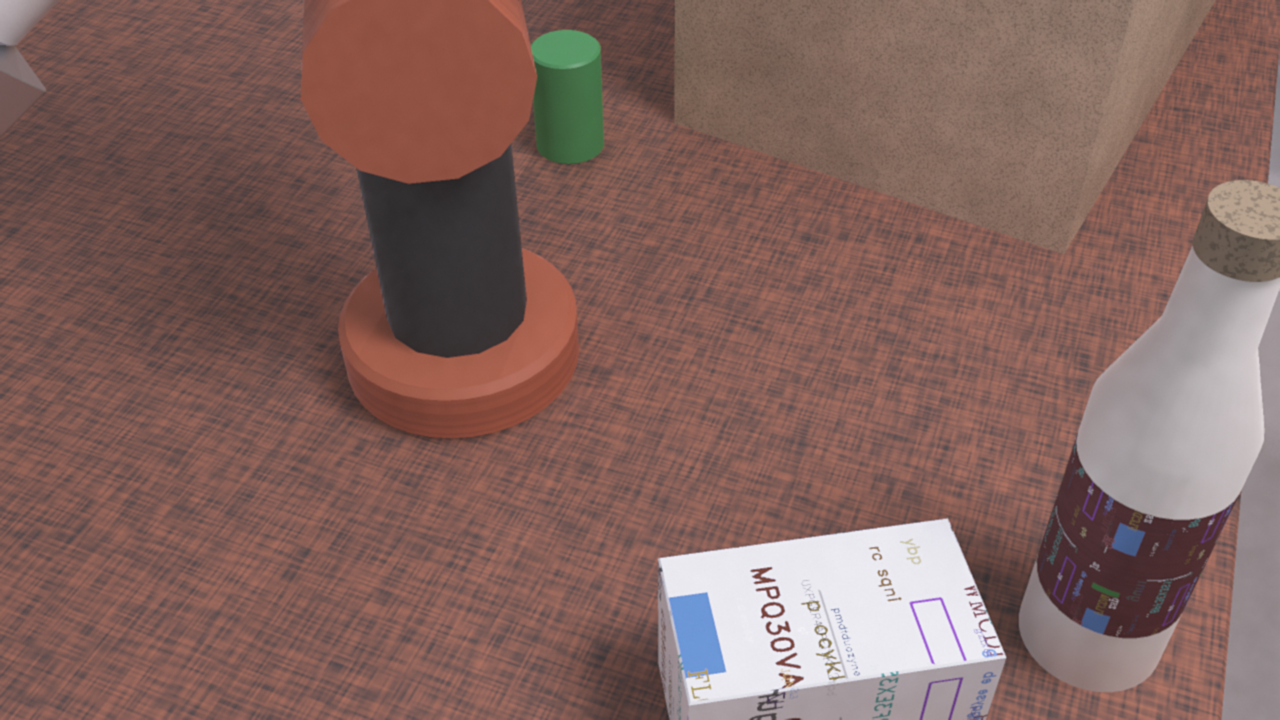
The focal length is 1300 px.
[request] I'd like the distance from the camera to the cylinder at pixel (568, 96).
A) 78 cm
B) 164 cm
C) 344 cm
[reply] A)
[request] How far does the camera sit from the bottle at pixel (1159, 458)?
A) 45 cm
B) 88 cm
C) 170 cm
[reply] A)
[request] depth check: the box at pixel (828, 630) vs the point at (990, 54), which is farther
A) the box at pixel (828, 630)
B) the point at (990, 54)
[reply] B)
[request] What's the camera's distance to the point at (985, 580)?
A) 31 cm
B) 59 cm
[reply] B)
